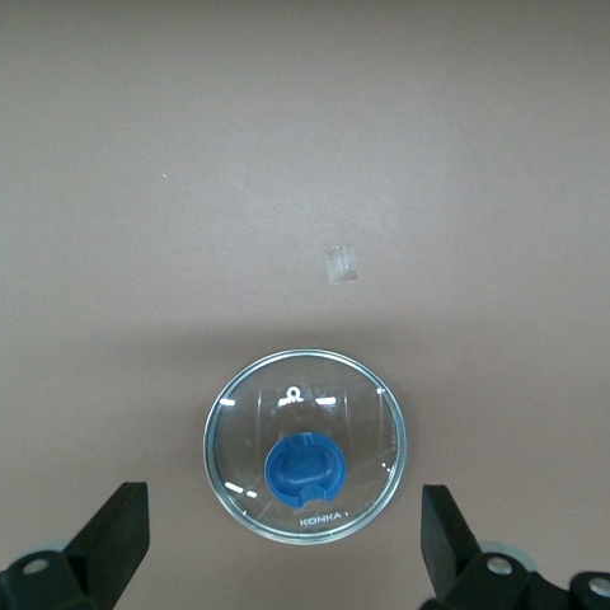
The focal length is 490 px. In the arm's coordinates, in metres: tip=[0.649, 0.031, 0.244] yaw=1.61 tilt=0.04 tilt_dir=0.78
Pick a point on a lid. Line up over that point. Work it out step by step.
Lid: pixel (306, 444)
Spot straight below the gripper: (297, 350)
Offset right in the image: about 0.006 m
Offset up in the image: about -0.062 m
Image right, in the arm's axes = (cos(yaw), sin(yaw)) = (cos(1.61), sin(1.61)) = (-0.039, 0.999)
Image up, in the arm's axes = (-sin(yaw), cos(yaw)) = (-0.999, -0.039)
Move = offset right * image right + offset up * image up = 0.006 * (-0.039, 0.999) + (-0.062) * (-0.999, -0.039) = (0.062, 0.008) m
New position = tip + move = (0.649, 0.031) + (0.062, 0.008) = (0.711, 0.039) m
Distance to move = sqrt(0.062^2 + 0.008^2) = 0.063 m
Lined up before the move (within 0.02 m)? 0.063 >= 0.02, so no
